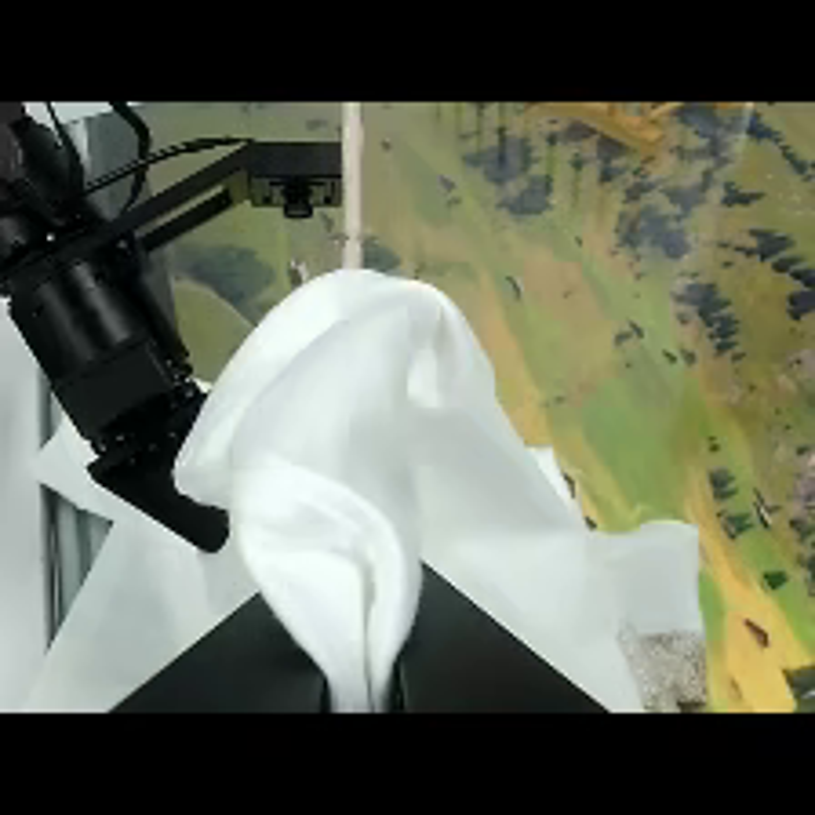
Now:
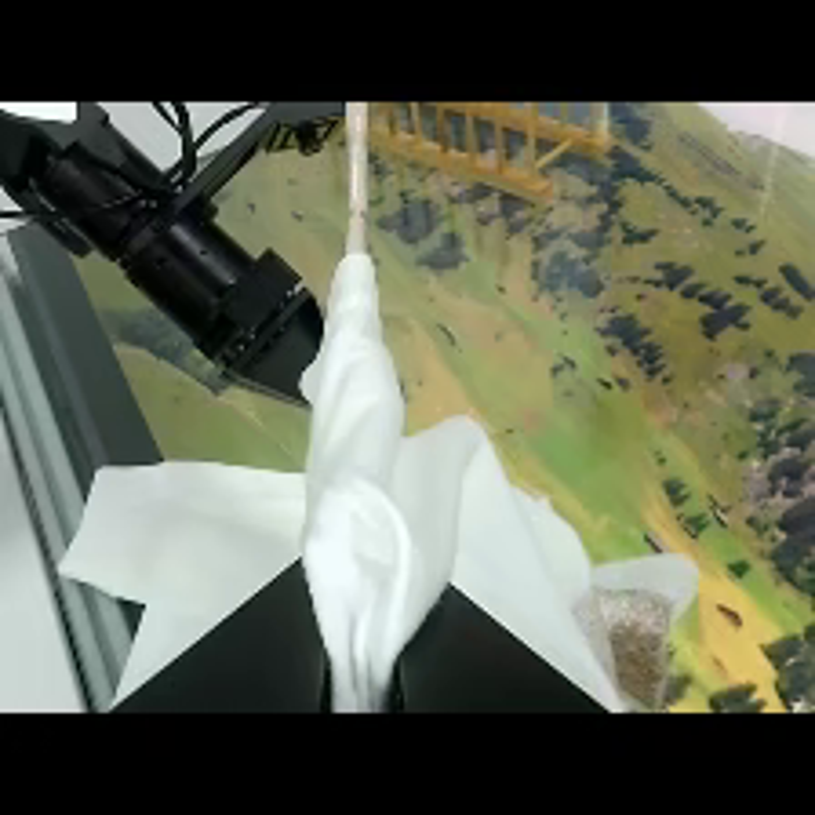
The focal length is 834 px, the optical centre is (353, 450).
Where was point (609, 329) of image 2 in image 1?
[685, 295]
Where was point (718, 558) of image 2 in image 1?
[755, 565]
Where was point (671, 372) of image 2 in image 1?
[743, 351]
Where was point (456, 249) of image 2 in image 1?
[542, 194]
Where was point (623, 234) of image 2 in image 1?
[724, 194]
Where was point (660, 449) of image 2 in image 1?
[714, 434]
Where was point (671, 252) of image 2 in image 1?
[771, 219]
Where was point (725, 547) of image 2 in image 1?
[764, 552]
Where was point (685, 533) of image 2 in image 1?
[724, 531]
